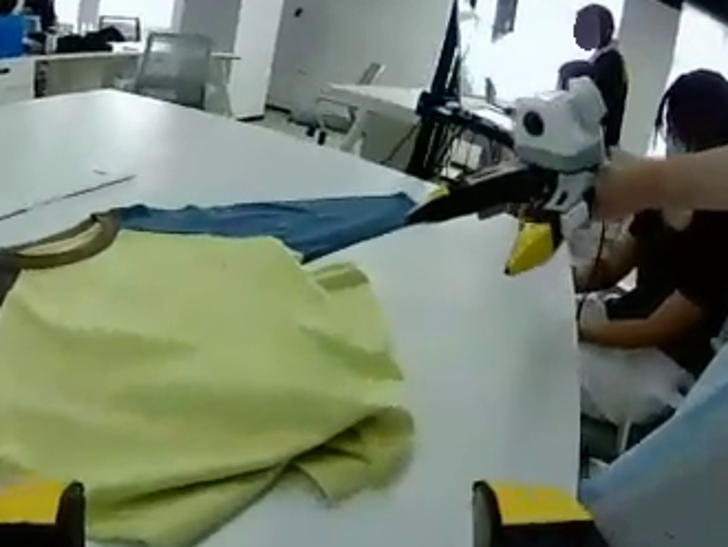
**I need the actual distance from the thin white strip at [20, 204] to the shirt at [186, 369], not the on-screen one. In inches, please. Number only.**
13.0

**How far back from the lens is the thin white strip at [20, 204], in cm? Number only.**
39.7

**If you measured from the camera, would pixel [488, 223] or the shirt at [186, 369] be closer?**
shirt at [186, 369]

